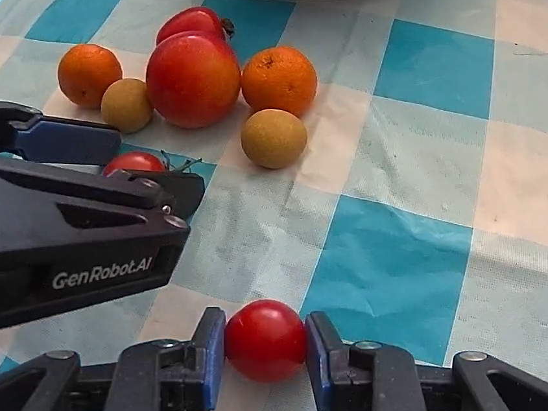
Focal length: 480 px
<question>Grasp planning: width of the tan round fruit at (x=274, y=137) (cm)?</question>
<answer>2.6 centimetres.</answer>
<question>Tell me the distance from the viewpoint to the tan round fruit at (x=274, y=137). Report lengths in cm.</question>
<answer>19.1 centimetres.</answer>
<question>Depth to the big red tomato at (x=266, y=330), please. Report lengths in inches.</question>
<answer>5.2 inches.</answer>
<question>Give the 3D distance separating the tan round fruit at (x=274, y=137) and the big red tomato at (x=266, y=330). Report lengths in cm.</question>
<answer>8.6 centimetres.</answer>
